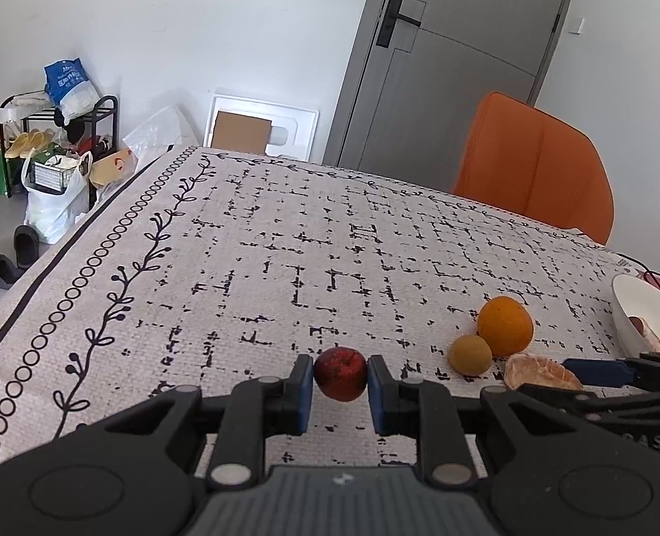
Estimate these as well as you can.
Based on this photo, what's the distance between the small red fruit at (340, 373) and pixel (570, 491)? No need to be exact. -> Around 0.09 metres.
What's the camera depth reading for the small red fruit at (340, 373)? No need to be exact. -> Estimated at 0.13 metres.
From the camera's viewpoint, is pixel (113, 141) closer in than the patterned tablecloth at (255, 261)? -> no
